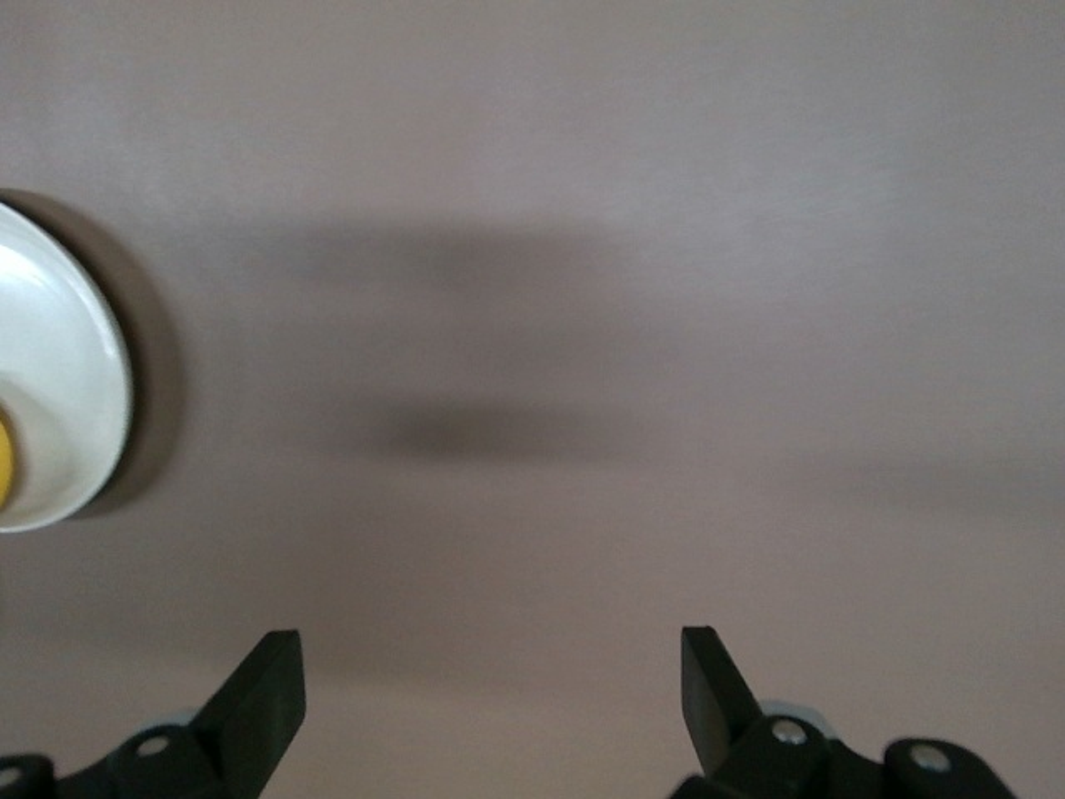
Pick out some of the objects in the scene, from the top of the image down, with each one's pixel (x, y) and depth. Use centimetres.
white plate: [67, 388]; 36.6 cm
yellow object: [7, 455]; 36.8 cm

